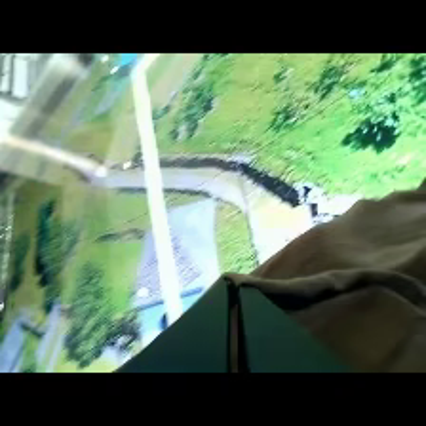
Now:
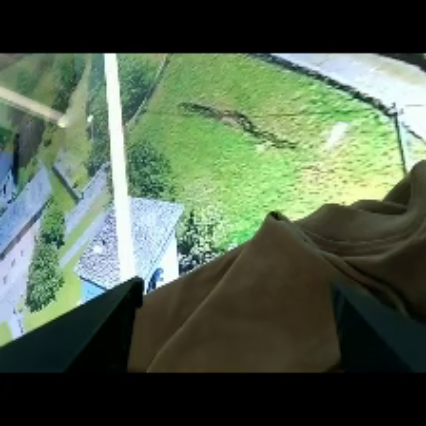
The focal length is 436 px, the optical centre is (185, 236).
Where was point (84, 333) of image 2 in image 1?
on the gripper
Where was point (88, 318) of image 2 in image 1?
on the gripper
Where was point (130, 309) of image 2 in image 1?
on the gripper
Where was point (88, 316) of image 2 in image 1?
on the gripper
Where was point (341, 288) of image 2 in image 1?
on the gripper
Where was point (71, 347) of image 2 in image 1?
on the gripper
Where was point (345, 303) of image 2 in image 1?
on the gripper
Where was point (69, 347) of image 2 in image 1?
on the gripper
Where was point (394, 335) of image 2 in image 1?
on the gripper
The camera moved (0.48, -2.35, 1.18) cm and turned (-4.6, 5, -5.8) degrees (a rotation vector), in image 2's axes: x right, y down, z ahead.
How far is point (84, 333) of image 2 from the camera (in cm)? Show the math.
In image 1: it moves with the camera, so can't triangulate
Depth ≈ 11.9 cm
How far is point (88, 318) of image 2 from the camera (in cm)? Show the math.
In image 1: it moves with the camera, so can't triangulate
Depth ≈ 12.8 cm
